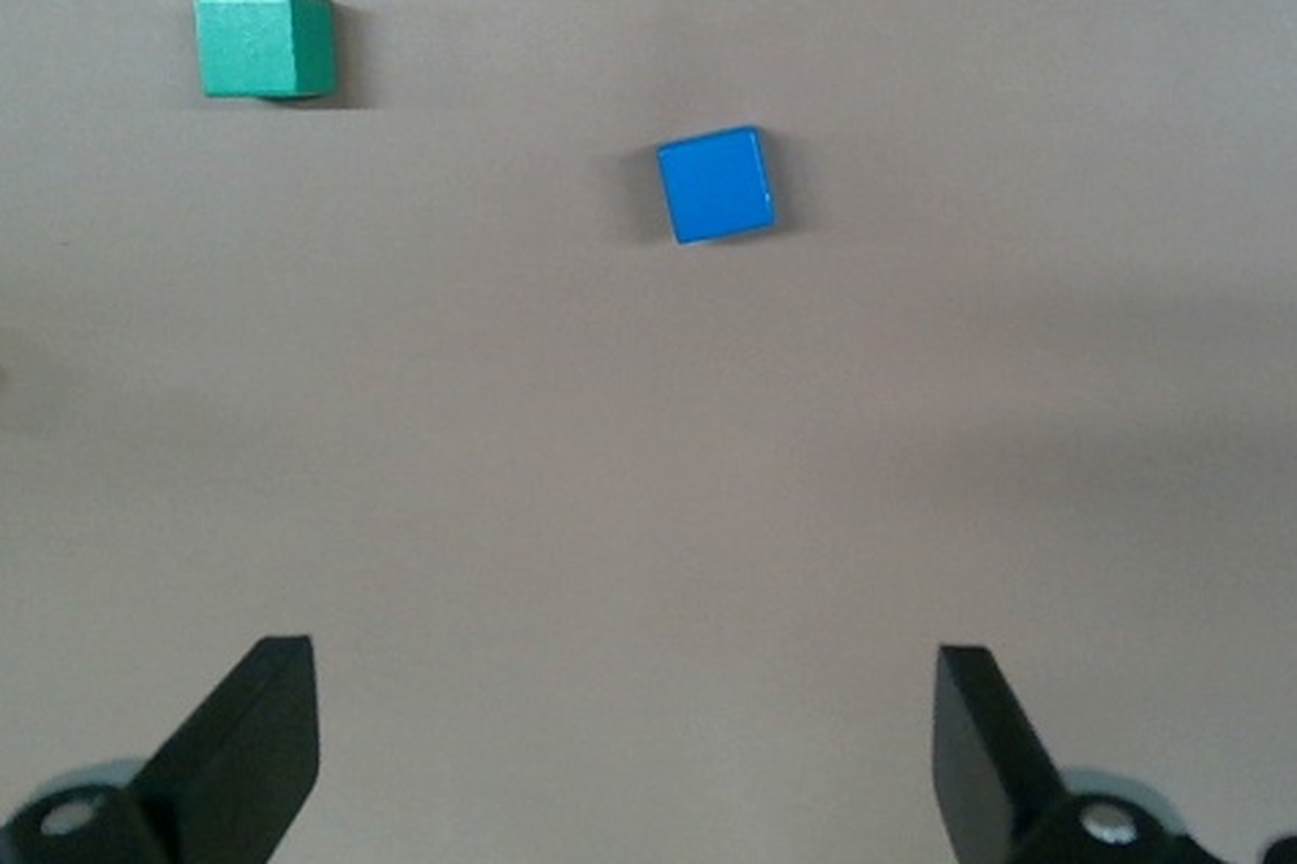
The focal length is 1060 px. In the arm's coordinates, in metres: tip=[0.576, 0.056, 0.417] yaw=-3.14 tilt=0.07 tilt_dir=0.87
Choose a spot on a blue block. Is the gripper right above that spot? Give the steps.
Blue block: pixel (715, 173)
Going straight down, the gripper lands at: (714, 265)
Offset right in the image ≈ 0.002 m
Offset up in the image ≈ 0.053 m
Image right, in the arm's axes = (cos(yaw), sin(yaw)) = (cos(-3.14), sin(-3.14)) = (-1.000, -0.002)
Image up, in the arm's axes = (-sin(yaw), cos(yaw)) = (0.002, -1.000)
Move = offset right × image right + offset up × image up = 0.002 × (-1.000, -0.002) + 0.053 × (0.002, -1.000) = (-0.002, -0.053) m
Target = tip + move = (0.576, 0.056) + (-0.002, -0.053) = (0.574, 0.003) m
Length of the move = √((-0.002)² + (-0.053)²) = 0.053 m
Lined up (within 0.02 m)? 0.053 ≥ 0.02, so no
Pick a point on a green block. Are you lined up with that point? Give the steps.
Green block: pixel (268, 47)
Going straight down, the gripper lands at: (714, 265)
Offset right in the image ≈ -0.214 m
Offset up in the image ≈ 0.115 m
Image right, in the arm's axes = (cos(yaw), sin(yaw)) = (cos(-3.14), sin(-3.14)) = (-1.000, -0.002)
Image up, in the arm's axes = (-sin(yaw), cos(yaw)) = (0.002, -1.000)
Move = offset right × image right + offset up × image up = -0.214 × (-1.000, -0.002) + 0.115 × (0.002, -1.000) = (0.214, -0.115) m
Target = tip + move = (0.576, 0.056) + (0.214, -0.115) = (0.790, -0.059) m
Length of the move = √(0.214² + (-0.115)²) = 0.243 m
Lined up (within 0.02 m)? 0.243 ≥ 0.02, so no
